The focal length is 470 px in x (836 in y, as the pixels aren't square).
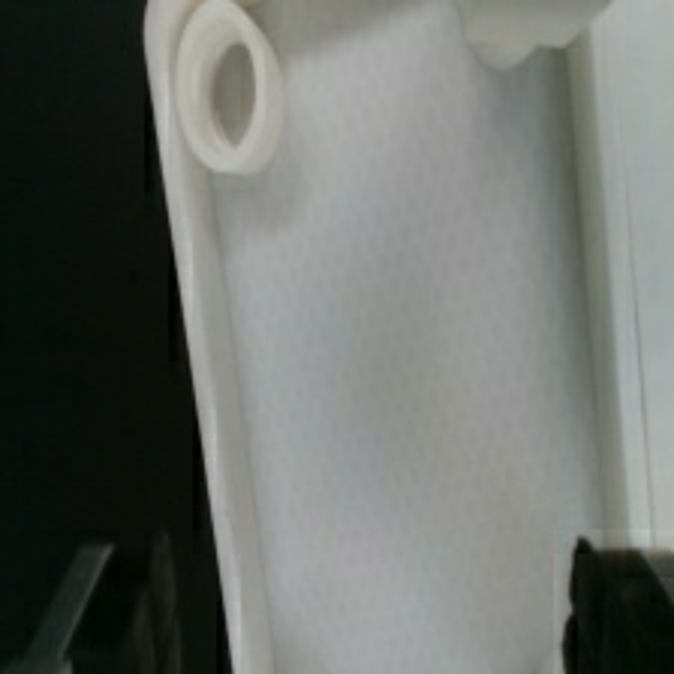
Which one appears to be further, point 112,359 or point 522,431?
point 112,359

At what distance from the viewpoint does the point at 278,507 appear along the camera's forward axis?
20.5 cm

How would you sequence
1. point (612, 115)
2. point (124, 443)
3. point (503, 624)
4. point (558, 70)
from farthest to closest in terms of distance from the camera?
point (124, 443) → point (503, 624) → point (558, 70) → point (612, 115)

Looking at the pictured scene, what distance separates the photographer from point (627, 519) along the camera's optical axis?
6.34 inches

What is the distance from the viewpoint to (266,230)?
0.640ft

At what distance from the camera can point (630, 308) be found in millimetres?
154

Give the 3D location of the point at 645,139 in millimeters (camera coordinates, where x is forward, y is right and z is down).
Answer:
(150, 96, -34)

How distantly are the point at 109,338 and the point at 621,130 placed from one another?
20.4 cm

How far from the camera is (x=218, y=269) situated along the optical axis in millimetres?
196

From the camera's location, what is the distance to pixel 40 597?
22.8 cm

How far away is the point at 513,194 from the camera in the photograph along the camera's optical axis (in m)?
0.180

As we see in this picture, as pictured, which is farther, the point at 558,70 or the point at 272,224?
the point at 272,224

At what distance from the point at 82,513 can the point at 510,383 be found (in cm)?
19.2

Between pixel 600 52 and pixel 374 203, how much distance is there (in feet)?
0.267

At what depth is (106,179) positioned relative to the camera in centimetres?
20.4

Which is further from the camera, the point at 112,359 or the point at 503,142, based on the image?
the point at 112,359

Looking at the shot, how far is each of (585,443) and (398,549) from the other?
0.076m

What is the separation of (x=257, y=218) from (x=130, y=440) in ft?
0.271

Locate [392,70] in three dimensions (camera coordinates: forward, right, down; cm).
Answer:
(18.3, 2.0, -5.6)

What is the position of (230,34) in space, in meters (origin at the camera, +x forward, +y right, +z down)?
(0.176, -0.041, -0.062)

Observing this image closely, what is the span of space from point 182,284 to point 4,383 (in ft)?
0.353

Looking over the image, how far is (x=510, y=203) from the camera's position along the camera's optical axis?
18.0 centimetres

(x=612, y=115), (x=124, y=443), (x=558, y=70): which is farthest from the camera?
(x=124, y=443)
